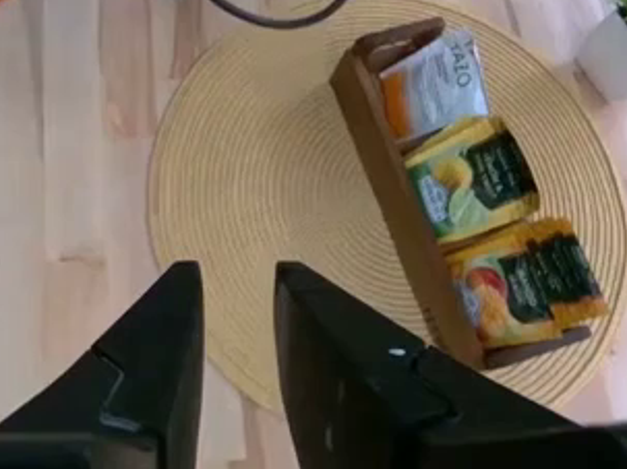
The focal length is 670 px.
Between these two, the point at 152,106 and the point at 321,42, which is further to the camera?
the point at 321,42

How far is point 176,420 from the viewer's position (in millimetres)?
65

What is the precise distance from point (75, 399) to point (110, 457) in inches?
1.12

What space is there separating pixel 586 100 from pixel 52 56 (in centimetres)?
44.0

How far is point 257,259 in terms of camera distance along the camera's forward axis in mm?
495

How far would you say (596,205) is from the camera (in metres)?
0.573

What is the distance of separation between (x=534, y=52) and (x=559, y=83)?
0.109 ft

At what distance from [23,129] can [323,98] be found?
0.236 m

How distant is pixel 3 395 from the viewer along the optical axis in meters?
0.429

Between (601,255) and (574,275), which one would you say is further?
(601,255)

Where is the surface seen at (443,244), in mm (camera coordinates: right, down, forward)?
(85, 6, 482)

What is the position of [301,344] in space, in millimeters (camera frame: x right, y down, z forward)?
(-2, 15, 97)

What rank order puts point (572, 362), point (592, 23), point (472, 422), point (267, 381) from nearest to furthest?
point (472, 422), point (267, 381), point (572, 362), point (592, 23)

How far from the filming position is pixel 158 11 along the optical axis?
52.8cm

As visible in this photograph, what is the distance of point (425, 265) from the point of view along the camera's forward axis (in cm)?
49.6

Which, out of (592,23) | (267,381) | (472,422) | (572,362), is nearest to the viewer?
(472,422)

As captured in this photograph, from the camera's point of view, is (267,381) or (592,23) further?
(592,23)

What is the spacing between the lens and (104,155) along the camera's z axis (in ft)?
1.596

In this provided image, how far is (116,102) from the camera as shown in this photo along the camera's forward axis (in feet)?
1.640

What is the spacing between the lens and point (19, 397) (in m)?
0.431

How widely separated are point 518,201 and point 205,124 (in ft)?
0.743

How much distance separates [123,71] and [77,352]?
0.719 feet

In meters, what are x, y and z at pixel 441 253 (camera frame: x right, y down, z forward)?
(0.084, 0.012, 0.484)
